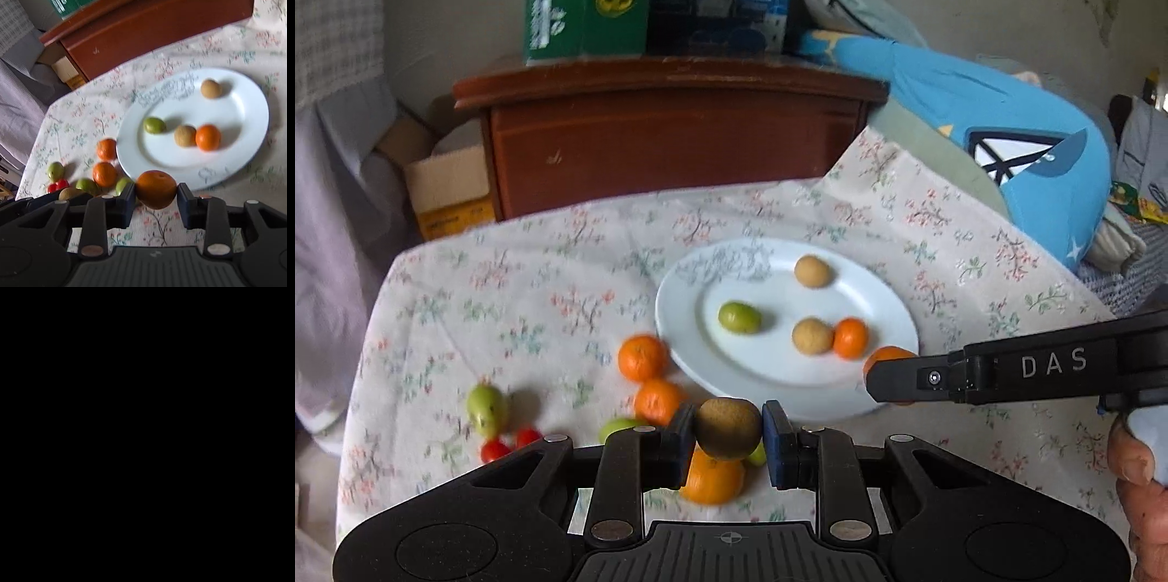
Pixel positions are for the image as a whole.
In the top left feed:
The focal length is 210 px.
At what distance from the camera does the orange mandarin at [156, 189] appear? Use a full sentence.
Measured from the camera, the orange mandarin at [156, 189] is 13.6 centimeters away.
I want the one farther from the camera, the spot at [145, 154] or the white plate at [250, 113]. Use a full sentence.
Given the spot at [145, 154] and the white plate at [250, 113], the farther one from the lens is the spot at [145, 154].
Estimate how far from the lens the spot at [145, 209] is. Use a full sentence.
The range from the camera to the spot at [145, 209] is 23.2 centimeters.
